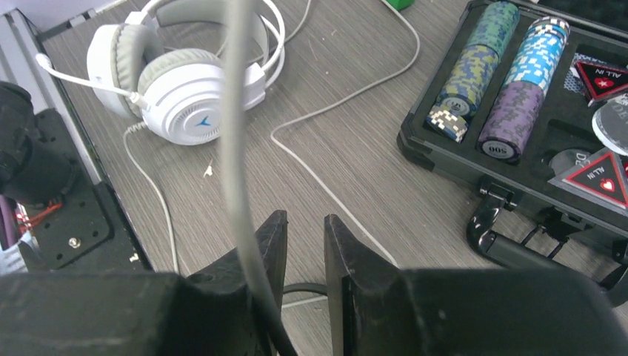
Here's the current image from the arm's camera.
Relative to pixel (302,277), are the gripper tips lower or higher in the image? In the image, the gripper tips appear higher than pixel (302,277).
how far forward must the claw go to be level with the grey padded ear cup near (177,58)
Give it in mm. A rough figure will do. The grey padded ear cup near (177,58) is 193 mm ahead.
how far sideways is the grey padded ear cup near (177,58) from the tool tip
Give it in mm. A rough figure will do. Should be 118 mm left.
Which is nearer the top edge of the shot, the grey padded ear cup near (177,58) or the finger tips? The grey padded ear cup near (177,58) is nearer the top of the shot than the finger tips.
